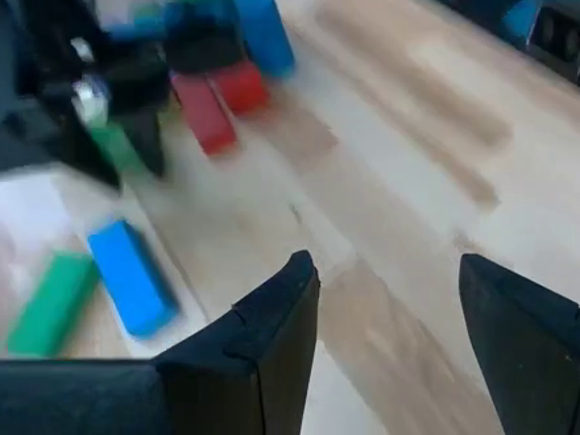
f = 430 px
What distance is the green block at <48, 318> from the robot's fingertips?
22.3 cm
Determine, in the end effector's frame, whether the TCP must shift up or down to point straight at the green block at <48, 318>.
down
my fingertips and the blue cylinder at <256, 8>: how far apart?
24.1 cm
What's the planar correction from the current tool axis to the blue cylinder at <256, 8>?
left 7.3 cm, up 8.0 cm
